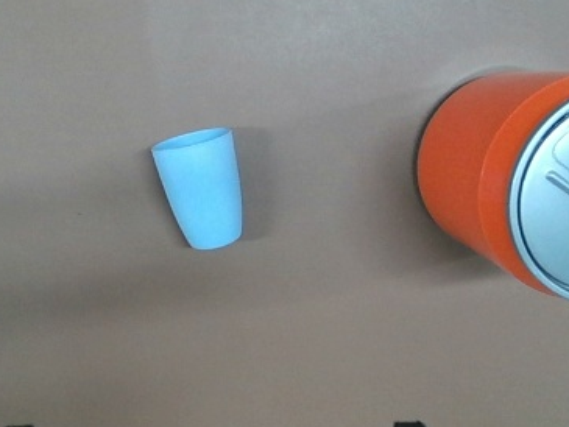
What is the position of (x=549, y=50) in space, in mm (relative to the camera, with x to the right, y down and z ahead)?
(268, -165, 621)

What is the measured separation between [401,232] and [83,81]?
36.6 cm

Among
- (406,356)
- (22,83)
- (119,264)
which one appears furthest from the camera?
(406,356)

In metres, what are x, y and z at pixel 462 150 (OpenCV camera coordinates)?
(0.152, -0.054, 0.526)

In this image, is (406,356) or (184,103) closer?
(184,103)

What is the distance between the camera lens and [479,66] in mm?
620

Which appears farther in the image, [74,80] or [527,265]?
[74,80]

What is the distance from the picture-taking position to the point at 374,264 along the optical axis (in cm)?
66.1

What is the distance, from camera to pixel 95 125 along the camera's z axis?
23.90 inches

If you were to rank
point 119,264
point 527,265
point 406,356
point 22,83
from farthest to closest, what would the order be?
point 406,356, point 119,264, point 22,83, point 527,265

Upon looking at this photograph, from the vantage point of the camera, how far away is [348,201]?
643mm

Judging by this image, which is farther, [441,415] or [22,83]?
[441,415]

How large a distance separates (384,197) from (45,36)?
38.0 cm

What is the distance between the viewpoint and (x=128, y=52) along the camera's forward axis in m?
0.593

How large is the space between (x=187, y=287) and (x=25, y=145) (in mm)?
225

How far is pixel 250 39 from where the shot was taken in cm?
59.9

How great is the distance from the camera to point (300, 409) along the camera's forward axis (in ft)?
2.278

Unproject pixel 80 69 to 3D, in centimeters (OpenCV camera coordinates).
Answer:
(-20.5, -14.4, 59.3)

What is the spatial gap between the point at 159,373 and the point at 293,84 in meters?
0.349

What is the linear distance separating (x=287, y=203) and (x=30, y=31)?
12.20 inches

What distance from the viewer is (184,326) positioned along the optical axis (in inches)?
26.07

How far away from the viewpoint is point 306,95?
2.018ft

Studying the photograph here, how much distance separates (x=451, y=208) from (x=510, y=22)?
209 mm
